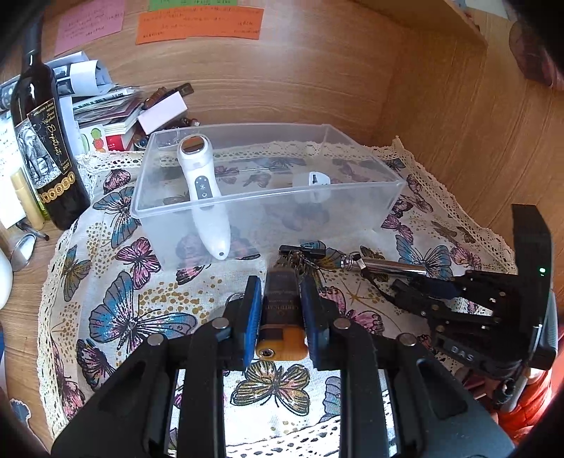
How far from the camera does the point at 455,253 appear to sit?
23.2 centimetres

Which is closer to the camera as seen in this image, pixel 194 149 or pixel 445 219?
pixel 194 149

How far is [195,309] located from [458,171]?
0.44 m

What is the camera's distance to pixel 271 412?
0.347 ft

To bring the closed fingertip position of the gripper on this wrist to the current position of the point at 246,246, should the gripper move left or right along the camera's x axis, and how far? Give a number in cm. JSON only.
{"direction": "left", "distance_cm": 3.1}

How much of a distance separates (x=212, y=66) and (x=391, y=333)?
1.429 feet

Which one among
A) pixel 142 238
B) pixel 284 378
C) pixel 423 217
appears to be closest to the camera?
pixel 284 378

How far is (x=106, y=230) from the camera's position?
0.594 ft

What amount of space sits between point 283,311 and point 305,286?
0.02 metres

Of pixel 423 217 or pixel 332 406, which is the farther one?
pixel 423 217

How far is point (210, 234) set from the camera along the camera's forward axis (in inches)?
6.17

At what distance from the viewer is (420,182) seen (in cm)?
36.7

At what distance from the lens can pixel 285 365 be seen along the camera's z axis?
0.13 metres

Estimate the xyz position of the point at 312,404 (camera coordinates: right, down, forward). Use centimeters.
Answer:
(2.1, 12.3, 11.3)

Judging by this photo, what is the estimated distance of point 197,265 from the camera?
0.592ft

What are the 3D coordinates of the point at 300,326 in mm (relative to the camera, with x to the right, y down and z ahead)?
(9, 49, 98)

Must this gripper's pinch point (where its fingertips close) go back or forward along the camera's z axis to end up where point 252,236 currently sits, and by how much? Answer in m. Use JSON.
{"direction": "forward", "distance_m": 0.049}

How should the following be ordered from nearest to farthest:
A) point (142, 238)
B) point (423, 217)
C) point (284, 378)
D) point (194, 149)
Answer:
point (284, 378)
point (142, 238)
point (194, 149)
point (423, 217)

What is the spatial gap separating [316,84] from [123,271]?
431mm

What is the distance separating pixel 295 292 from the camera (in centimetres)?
11.7

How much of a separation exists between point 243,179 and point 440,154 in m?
0.36

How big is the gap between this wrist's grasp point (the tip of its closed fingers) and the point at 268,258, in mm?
71

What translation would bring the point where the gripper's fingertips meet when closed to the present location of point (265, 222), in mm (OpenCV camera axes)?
(-13, -39, 41)

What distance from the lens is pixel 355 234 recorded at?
24.3 cm

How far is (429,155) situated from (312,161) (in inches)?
9.47

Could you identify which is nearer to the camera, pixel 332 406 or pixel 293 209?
pixel 332 406

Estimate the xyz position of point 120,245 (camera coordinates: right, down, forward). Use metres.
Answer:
(-0.164, 0.018, 0.174)
